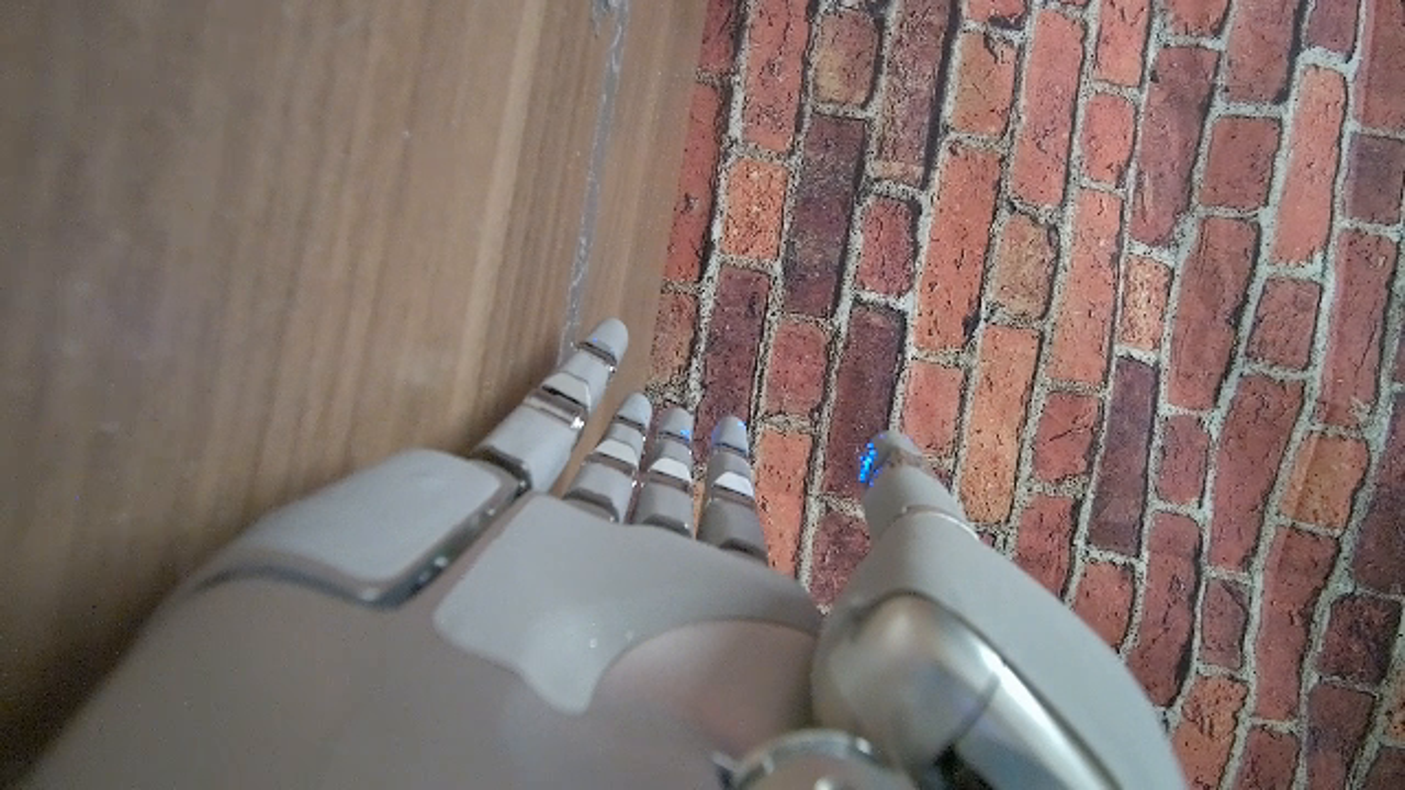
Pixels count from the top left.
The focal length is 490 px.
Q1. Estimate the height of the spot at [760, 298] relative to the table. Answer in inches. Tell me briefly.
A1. Its height is 3.7 inches.

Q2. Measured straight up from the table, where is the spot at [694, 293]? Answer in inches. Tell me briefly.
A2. Its height is 1.2 inches.

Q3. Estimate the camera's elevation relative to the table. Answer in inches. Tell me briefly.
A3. It's 2.5 inches up.

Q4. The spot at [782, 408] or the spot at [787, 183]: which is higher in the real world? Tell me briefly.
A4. It's the spot at [782, 408].

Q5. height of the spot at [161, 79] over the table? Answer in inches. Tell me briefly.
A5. Its height is 0.0 inches.

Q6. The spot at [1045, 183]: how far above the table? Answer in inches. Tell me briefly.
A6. Its height is 13.9 inches.

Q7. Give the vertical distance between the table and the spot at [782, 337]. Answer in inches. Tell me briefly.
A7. It's 4.8 inches up.

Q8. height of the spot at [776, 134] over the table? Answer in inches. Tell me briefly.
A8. It's 3.4 inches up.

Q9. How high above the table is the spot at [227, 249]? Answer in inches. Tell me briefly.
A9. It's 0.0 inches up.

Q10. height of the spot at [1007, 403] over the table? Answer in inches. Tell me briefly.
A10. It's 14.0 inches up.

